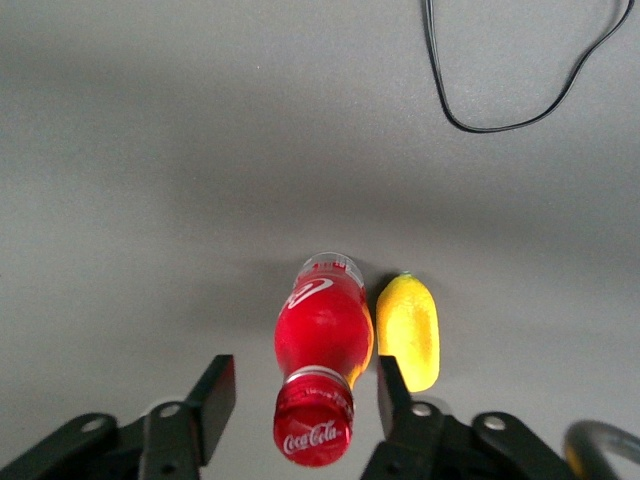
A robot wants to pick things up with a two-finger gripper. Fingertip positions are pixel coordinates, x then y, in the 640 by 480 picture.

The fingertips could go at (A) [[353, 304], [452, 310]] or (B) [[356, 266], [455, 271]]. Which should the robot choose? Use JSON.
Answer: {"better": "A", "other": "slips"}

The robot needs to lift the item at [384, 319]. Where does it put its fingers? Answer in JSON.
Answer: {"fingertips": [[360, 324], [444, 322]]}

